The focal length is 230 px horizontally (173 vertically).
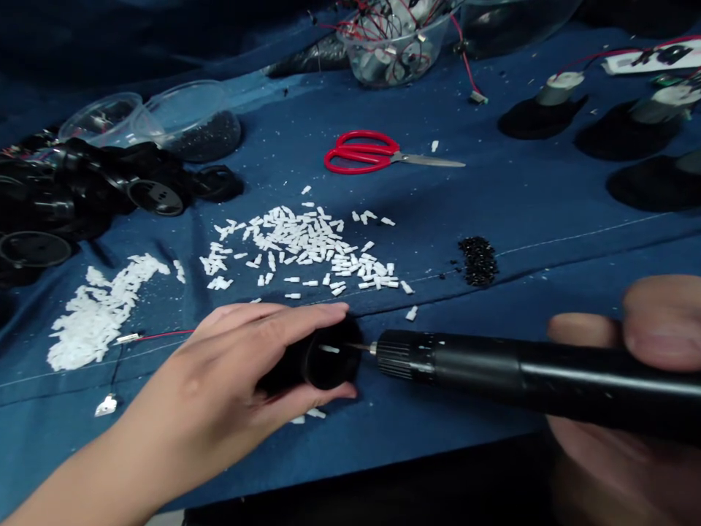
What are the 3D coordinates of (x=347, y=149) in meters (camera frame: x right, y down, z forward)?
(-0.005, -0.174, 0.263)

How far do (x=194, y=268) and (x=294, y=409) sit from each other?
0.185 meters

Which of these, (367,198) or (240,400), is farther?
(367,198)

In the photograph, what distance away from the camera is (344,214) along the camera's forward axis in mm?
232

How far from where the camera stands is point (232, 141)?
0.291 m

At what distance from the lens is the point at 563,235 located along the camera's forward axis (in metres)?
0.203

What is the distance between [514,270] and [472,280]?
3.1 cm

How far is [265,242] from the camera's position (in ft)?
0.746

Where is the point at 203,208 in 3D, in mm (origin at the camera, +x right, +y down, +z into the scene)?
(-179, -88, 258)

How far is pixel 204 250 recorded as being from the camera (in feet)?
0.749

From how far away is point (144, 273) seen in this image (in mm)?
229

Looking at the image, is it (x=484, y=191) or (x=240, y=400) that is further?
(x=484, y=191)

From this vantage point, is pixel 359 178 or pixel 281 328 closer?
pixel 281 328

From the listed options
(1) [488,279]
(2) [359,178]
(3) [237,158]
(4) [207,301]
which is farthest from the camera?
(3) [237,158]

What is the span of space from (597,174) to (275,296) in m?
0.314

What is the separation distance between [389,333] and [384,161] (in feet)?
0.765

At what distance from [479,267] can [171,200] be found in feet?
1.094

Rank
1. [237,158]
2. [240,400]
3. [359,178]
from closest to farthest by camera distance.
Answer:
[240,400]
[359,178]
[237,158]

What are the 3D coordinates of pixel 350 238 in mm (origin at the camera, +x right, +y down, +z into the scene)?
(-2, -31, 220)

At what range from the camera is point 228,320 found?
147 millimetres

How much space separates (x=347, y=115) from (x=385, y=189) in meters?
0.174

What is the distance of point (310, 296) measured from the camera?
202mm

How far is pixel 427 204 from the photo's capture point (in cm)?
22.7
